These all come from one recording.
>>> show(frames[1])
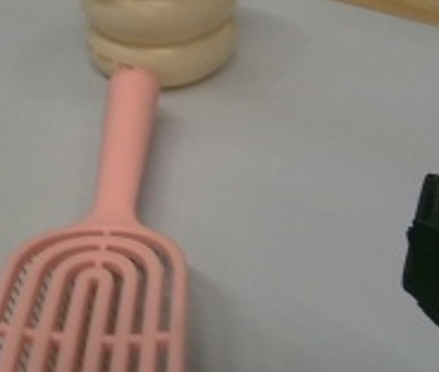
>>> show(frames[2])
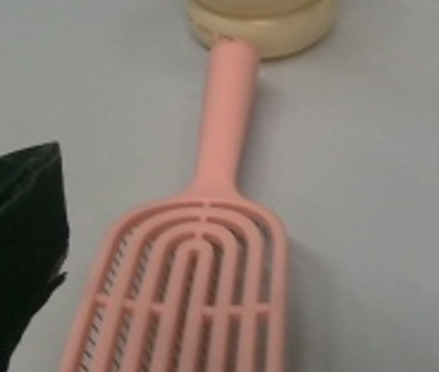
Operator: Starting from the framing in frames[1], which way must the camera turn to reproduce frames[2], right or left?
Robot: Left
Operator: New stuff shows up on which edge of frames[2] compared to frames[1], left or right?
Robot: Left
